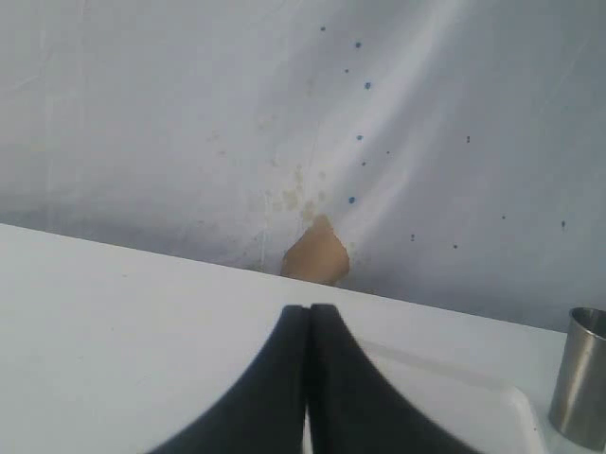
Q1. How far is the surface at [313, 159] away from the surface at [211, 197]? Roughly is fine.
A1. about 192 millimetres

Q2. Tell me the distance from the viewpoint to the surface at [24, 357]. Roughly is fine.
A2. about 466 millimetres

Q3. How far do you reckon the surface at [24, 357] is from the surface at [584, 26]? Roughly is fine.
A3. about 858 millimetres

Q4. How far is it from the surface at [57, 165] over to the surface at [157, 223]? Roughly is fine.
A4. about 200 millimetres

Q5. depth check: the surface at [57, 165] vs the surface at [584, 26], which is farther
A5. the surface at [57, 165]

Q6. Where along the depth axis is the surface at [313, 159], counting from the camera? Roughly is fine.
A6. about 792 millimetres

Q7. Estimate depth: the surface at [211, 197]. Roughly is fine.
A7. about 818 millimetres

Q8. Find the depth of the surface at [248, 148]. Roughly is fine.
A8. about 793 millimetres

